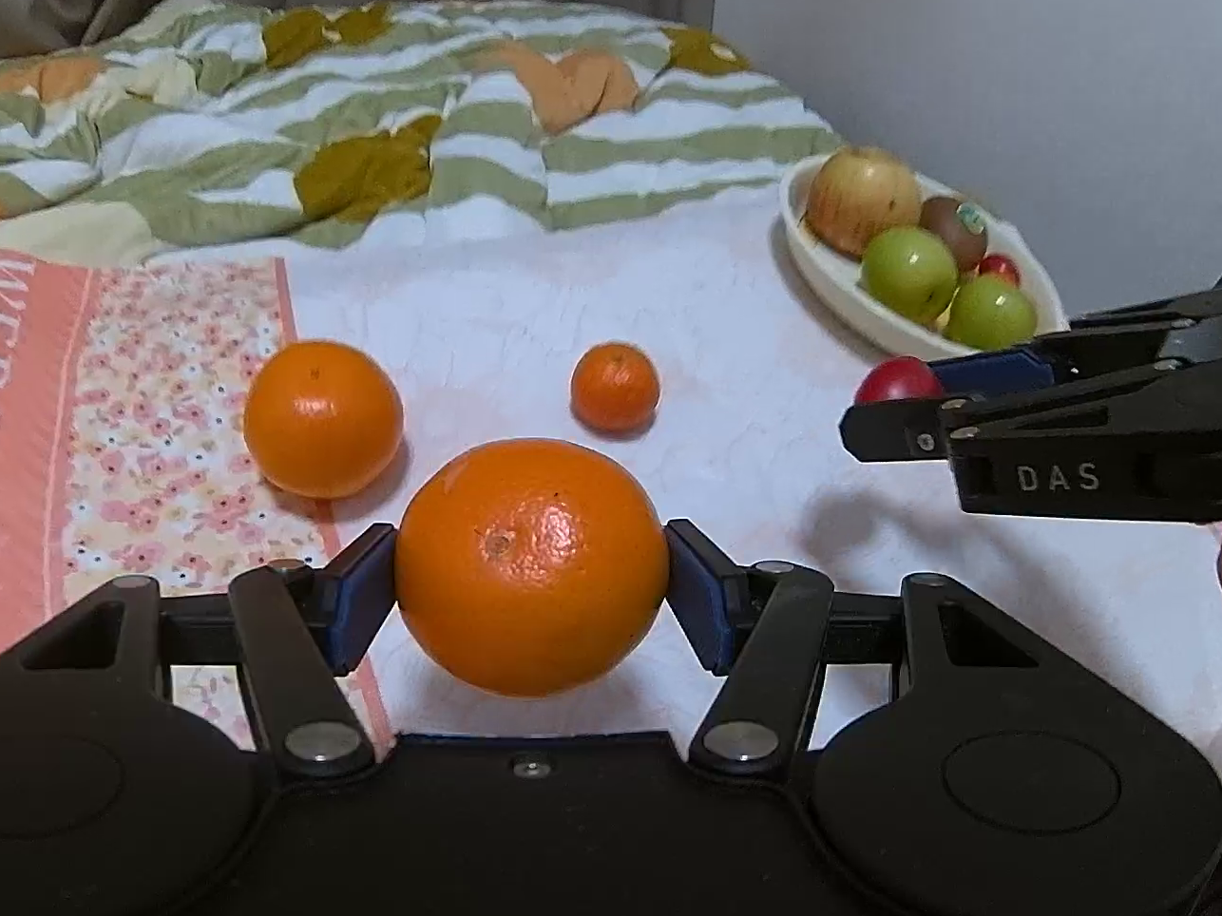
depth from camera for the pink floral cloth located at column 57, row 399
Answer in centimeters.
27.0 centimeters

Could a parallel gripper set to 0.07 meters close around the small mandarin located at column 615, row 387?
yes

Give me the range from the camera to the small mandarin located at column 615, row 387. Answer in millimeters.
280 millimeters

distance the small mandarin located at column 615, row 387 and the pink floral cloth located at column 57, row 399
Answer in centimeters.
24.8 centimeters

